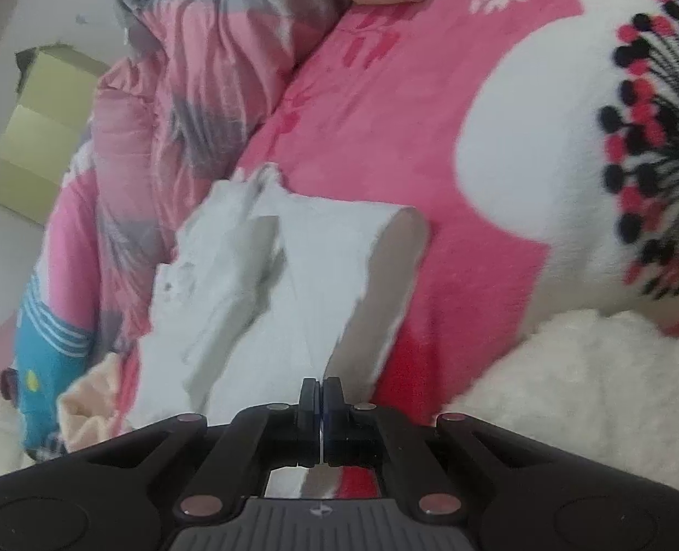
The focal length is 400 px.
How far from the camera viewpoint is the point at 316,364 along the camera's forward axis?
15.9 cm

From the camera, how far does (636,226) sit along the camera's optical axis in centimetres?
11.3

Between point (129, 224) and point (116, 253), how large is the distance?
7.1cm

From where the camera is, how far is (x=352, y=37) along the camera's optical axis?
44.1cm

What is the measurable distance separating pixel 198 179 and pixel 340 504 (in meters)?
0.665

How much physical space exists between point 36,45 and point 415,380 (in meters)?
3.000

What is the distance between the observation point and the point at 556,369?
106 millimetres

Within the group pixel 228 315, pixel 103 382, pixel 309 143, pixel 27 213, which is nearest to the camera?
pixel 228 315

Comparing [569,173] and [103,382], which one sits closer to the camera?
[569,173]

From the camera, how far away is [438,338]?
14.5 cm

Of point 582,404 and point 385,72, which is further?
point 385,72

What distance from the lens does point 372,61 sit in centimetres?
32.8

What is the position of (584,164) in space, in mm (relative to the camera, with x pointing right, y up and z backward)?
(86, 39, -121)

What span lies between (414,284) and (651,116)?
114mm

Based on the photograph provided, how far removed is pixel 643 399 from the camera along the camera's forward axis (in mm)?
84

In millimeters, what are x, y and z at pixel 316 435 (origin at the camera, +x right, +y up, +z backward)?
(-5, -39, -95)

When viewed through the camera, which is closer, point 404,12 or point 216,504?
point 216,504

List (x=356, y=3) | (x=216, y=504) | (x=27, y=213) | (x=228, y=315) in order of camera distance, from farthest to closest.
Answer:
(x=27, y=213) > (x=356, y=3) > (x=228, y=315) > (x=216, y=504)

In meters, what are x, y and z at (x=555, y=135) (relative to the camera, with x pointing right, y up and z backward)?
(0.080, 0.052, -0.130)

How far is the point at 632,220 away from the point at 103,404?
3.047 ft

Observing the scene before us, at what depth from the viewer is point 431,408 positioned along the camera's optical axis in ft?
0.471

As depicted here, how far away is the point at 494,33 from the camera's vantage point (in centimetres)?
18.1

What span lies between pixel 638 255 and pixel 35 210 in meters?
2.764
